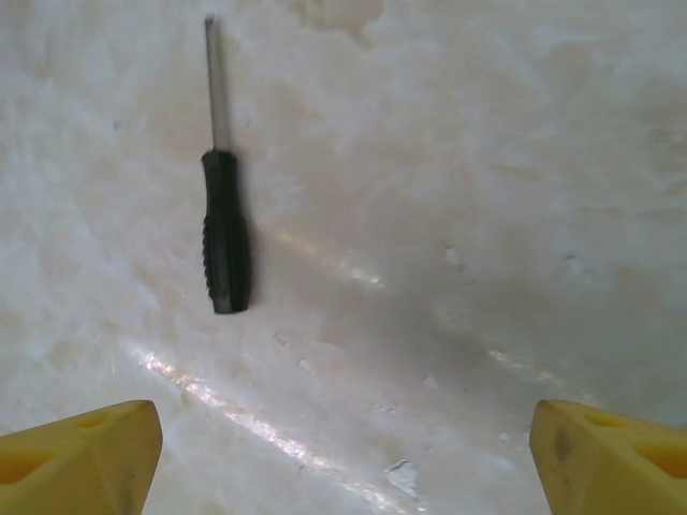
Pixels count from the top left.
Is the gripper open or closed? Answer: It is open.
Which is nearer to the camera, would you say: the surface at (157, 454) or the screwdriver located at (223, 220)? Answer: The surface at (157, 454)
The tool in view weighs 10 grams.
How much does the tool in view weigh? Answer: The tool weighs 10 grams.
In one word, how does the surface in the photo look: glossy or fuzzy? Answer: Glossy
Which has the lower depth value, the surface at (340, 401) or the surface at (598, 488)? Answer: The surface at (598, 488)
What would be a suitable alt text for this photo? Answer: A small screwdriver with a black handle lies on a shiny, mottled pale surface in front of two yellow gripper fingers.
